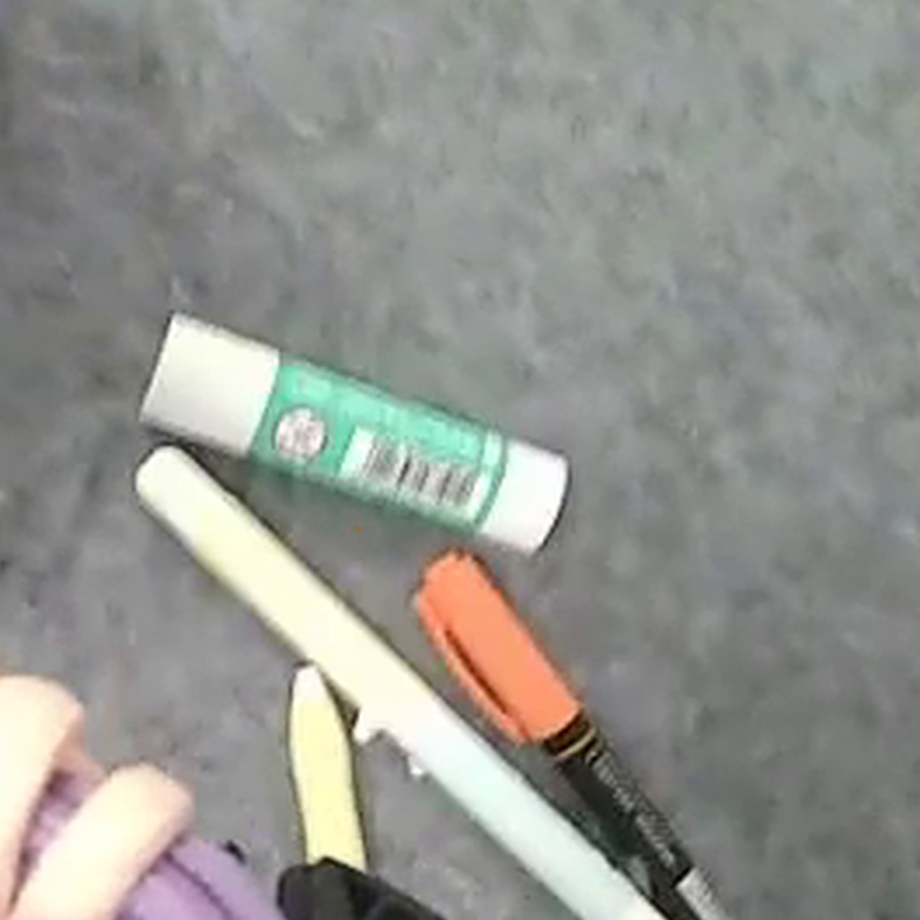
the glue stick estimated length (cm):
8.4
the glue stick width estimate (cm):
2.0
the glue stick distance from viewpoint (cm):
29.7
